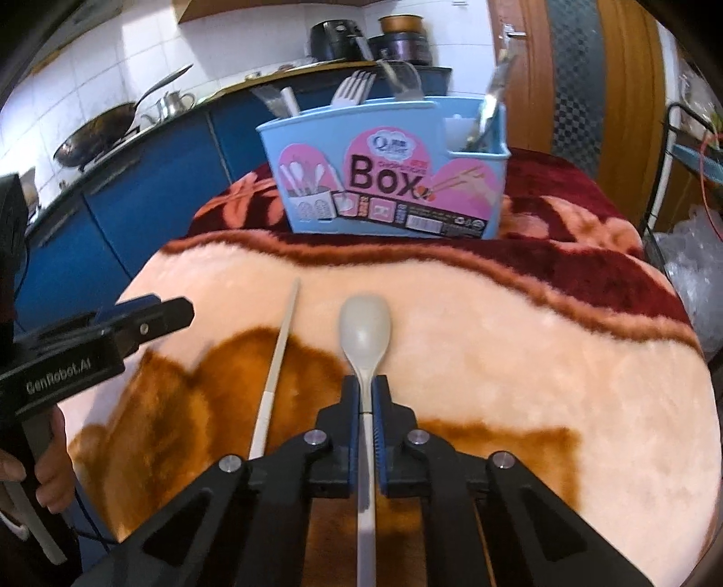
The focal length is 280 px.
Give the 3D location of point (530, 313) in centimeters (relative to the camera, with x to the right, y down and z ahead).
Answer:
(9.8, 0.0, 14.0)

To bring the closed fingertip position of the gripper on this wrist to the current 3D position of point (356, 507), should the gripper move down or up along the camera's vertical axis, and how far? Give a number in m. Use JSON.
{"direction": "down", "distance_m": 0.040}

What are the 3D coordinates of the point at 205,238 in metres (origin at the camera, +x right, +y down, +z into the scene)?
(-0.177, -0.085, 0.270)

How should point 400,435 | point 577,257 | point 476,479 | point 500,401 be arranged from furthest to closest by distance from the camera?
point 577,257 → point 500,401 → point 400,435 → point 476,479

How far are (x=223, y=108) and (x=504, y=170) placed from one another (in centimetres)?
72.9

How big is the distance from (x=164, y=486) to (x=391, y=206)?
23.8 centimetres

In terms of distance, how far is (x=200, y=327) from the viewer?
0.177 metres

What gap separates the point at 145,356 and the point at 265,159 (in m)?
0.718

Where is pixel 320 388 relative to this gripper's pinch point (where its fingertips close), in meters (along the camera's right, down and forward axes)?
(-0.022, 0.001, 0.003)

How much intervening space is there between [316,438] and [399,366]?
6.5 centimetres

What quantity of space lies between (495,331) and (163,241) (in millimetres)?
777

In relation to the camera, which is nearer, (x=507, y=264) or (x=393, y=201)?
(x=507, y=264)

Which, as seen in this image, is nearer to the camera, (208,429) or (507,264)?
(208,429)

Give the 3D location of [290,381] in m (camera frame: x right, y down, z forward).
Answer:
(-0.037, 0.035, 0.137)

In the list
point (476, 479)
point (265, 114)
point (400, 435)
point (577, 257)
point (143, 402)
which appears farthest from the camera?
point (265, 114)

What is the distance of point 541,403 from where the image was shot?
10.6cm

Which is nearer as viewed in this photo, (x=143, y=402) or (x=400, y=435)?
(x=400, y=435)

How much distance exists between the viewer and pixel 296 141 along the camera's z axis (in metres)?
0.174

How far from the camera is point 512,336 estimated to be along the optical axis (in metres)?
0.133

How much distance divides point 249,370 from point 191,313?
0.051 m

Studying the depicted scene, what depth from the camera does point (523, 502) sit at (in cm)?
5.1

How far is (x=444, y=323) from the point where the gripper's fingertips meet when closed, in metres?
0.056

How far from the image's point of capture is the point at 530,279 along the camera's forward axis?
0.157 meters

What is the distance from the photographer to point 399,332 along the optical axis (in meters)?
0.148

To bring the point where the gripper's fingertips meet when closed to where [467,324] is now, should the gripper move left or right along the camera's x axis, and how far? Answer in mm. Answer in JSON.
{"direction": "right", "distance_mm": 56}

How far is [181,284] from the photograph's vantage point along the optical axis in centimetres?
22.1

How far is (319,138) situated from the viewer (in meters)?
0.168
